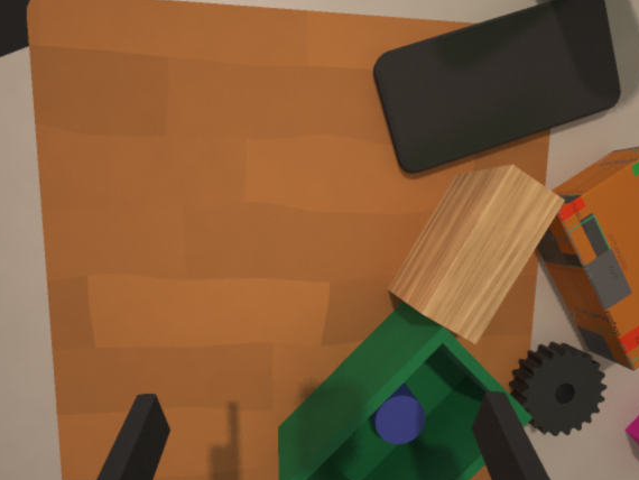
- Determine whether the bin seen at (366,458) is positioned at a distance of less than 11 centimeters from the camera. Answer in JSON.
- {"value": false}
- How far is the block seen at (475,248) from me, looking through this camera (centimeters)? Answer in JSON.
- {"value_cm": 16.8}
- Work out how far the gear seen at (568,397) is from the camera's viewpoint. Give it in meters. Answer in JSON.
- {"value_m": 0.230}
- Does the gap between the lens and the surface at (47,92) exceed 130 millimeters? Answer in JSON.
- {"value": true}
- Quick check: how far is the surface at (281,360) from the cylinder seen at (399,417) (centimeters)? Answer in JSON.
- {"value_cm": 7.5}
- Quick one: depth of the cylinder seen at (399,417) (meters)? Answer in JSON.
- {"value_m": 0.190}
